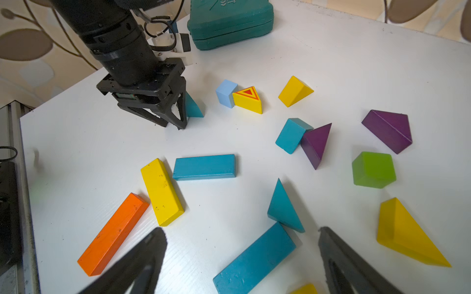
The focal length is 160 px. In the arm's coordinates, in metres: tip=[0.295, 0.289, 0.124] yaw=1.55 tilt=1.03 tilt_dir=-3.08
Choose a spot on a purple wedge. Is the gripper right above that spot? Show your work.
Purple wedge: at (316, 143)
Where the gripper would land: (253, 246)
Gap right in the image ≈ 0.086 m
Gap up in the image ≈ 0.107 m
Image right, in the arm's axes = (cos(yaw), sin(yaw)) = (cos(1.55), sin(1.55)) = (0.021, 1.000)
Image up, in the arm's axes = (-sin(yaw), cos(yaw)) = (-1.000, 0.021)
Move = gap right × image right + gap up × image up = 0.086 × (0.021, 1.000) + 0.107 × (-1.000, 0.021) = (-0.105, 0.088) m
New position = tip + move = (0.295, 0.289) + (-0.105, 0.088) = (0.190, 0.377) m
Length of the move = √((-0.105)² + 0.088²) = 0.137 m
Lined up (within 0.02 m)? 0.137 ≥ 0.02, so no
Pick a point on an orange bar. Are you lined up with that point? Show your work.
Orange bar: at (113, 233)
Where the gripper would land: (253, 246)
Gap right in the image ≈ -0.180 m
Gap up in the image ≈ 0.013 m
Image right, in the arm's axes = (cos(yaw), sin(yaw)) = (cos(1.55), sin(1.55)) = (0.021, 1.000)
Image up, in the arm's axes = (-sin(yaw), cos(yaw)) = (-1.000, 0.021)
Move = gap right × image right + gap up × image up = -0.180 × (0.021, 1.000) + 0.013 × (-1.000, 0.021) = (-0.017, -0.180) m
New position = tip + move = (0.295, 0.289) + (-0.017, -0.180) = (0.278, 0.109) m
Length of the move = √((-0.017)² + (-0.180)²) = 0.181 m
Lined up (within 0.02 m)? 0.181 ≥ 0.02, so no
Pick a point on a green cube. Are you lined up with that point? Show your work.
Green cube: at (373, 169)
Where the gripper would land: (253, 246)
Gap right in the image ≈ 0.140 m
Gap up in the image ≈ 0.071 m
Image right, in the arm's axes = (cos(yaw), sin(yaw)) = (cos(1.55), sin(1.55)) = (0.021, 1.000)
Image up, in the arm's axes = (-sin(yaw), cos(yaw)) = (-1.000, 0.021)
Move = gap right × image right + gap up × image up = 0.140 × (0.021, 1.000) + 0.071 × (-1.000, 0.021) = (-0.068, 0.141) m
New position = tip + move = (0.295, 0.289) + (-0.068, 0.141) = (0.227, 0.430) m
Length of the move = √((-0.068)² + 0.141²) = 0.157 m
Lined up (within 0.02 m)? 0.157 ≥ 0.02, so no
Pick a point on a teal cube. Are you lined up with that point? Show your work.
Teal cube: at (292, 135)
Where the gripper would land: (253, 246)
Gap right in the image ≈ 0.061 m
Gap up in the image ≈ 0.128 m
Image right, in the arm's axes = (cos(yaw), sin(yaw)) = (cos(1.55), sin(1.55)) = (0.021, 1.000)
Image up, in the arm's axes = (-sin(yaw), cos(yaw)) = (-1.000, 0.021)
Move = gap right × image right + gap up × image up = 0.061 × (0.021, 1.000) + 0.128 × (-1.000, 0.021) = (-0.127, 0.064) m
New position = tip + move = (0.295, 0.289) + (-0.127, 0.064) = (0.168, 0.353) m
Length of the move = √((-0.127)² + 0.064²) = 0.142 m
Lined up (within 0.02 m)? 0.142 ≥ 0.02, so no
